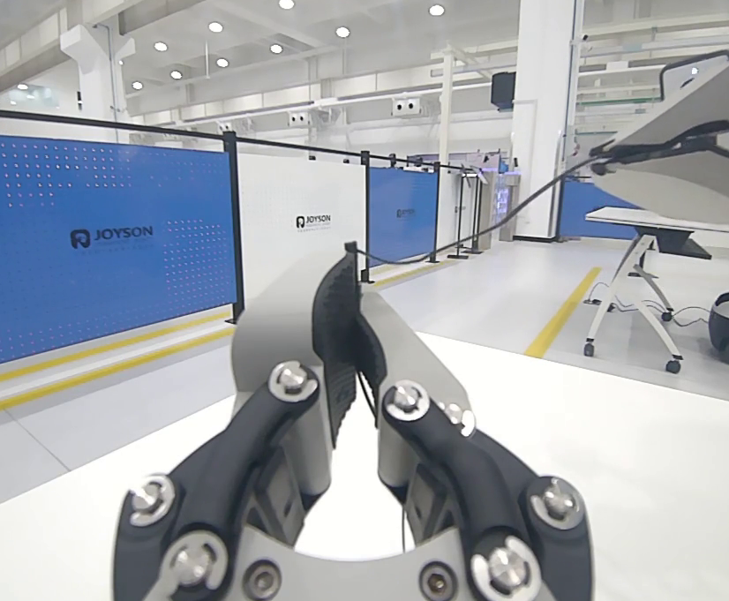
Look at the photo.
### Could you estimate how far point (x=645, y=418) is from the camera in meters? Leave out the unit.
0.492

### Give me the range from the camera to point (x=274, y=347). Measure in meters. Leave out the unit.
0.102

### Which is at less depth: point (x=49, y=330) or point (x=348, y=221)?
point (x=49, y=330)

